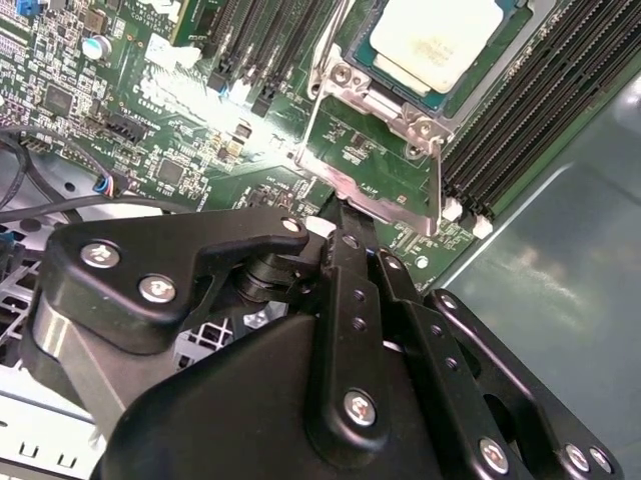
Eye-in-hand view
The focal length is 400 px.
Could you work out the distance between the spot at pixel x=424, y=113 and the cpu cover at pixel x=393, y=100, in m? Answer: Roughly 0.016 meters.
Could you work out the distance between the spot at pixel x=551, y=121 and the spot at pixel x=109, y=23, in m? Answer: Roughly 0.202 meters.
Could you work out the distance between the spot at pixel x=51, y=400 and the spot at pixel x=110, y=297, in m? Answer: Roughly 0.162 meters.
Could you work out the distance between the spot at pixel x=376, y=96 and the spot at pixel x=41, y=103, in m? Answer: Roughly 0.157 meters.
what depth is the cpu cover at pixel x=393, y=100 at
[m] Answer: Roughly 0.180 meters.
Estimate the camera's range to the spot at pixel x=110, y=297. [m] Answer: Roughly 0.063 meters.
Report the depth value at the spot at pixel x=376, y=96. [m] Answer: Roughly 0.179 meters.
